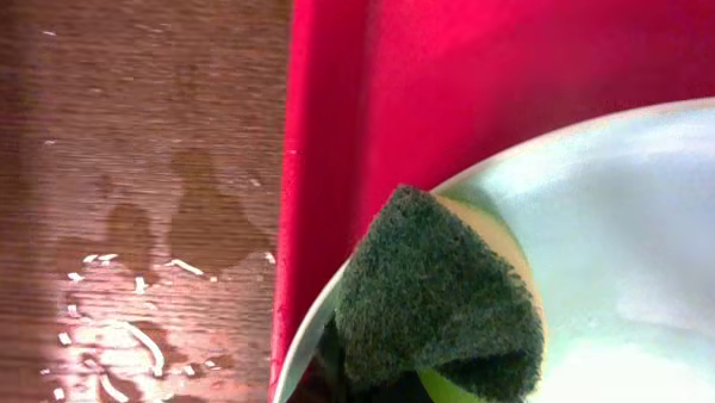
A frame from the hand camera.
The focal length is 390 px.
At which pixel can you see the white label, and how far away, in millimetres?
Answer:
I can't spot any white label.
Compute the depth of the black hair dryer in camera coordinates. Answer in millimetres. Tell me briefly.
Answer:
No black hair dryer in view, so I can't say.
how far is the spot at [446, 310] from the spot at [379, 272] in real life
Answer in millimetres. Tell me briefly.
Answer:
They're about 16 mm apart.
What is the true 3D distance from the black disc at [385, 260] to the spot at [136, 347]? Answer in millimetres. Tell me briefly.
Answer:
I can't answer that: there isn't a black disc in the photo.
